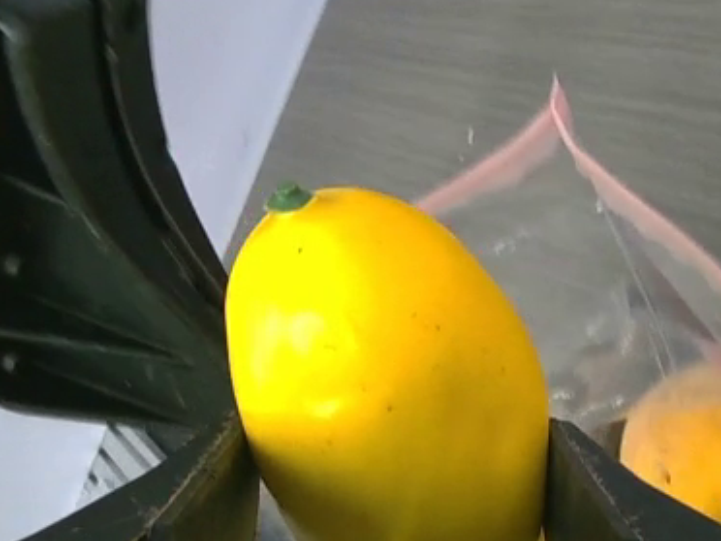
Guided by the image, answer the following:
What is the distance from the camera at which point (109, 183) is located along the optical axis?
0.566ft

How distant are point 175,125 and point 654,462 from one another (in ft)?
1.960

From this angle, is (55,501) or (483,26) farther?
(55,501)

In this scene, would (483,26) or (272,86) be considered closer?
(483,26)

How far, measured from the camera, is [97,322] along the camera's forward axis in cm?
18.9

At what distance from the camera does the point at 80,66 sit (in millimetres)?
162

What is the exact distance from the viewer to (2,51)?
0.487ft

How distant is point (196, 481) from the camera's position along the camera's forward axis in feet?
0.348

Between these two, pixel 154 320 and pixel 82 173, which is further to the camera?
pixel 154 320

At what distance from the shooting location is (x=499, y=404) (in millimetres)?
122

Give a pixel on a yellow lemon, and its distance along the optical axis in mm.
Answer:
(388, 408), 116 mm

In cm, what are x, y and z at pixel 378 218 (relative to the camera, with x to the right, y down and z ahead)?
(0.3, -0.8, 12.5)

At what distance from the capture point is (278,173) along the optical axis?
71.5 centimetres

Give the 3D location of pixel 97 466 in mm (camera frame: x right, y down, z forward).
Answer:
(-274, 206, 799)

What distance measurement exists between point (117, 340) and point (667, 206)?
34.3cm

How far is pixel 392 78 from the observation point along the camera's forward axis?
63.6cm

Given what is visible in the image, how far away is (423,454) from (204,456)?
0.112 feet

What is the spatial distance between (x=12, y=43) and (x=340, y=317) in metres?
0.081
